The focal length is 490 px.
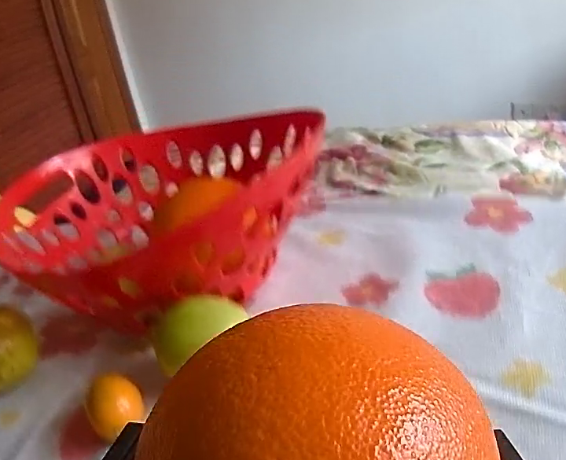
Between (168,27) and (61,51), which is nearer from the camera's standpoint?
(61,51)

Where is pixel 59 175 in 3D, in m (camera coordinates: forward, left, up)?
(0.382, 0.191, 0.051)

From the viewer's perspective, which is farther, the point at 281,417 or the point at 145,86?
the point at 145,86

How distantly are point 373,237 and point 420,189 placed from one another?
2.307 ft

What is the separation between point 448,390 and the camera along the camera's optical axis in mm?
76

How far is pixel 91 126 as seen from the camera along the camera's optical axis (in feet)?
4.412

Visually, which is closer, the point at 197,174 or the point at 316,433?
the point at 316,433

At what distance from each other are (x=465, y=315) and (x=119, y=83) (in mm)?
2335

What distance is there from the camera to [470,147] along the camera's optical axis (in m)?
1.131

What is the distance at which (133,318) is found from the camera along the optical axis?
270 millimetres

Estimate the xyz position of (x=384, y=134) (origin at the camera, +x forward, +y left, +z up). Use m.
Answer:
(1.269, -0.269, 0.262)

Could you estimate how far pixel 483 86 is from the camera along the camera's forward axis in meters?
1.864

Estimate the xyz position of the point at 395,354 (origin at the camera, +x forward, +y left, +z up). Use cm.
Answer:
(7.7, -1.9, -2.0)

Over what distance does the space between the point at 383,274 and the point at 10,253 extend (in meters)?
0.248

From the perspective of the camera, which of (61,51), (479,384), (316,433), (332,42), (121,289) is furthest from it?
(332,42)

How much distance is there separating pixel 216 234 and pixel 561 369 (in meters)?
0.189

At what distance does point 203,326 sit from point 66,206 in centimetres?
20.9

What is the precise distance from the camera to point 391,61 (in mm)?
1946

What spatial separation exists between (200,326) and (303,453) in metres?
0.182

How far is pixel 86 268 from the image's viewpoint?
0.223 m

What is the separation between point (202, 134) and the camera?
0.420 metres

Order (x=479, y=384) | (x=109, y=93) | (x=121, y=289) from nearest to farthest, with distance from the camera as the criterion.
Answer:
(x=479, y=384)
(x=121, y=289)
(x=109, y=93)

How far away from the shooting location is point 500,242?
322mm
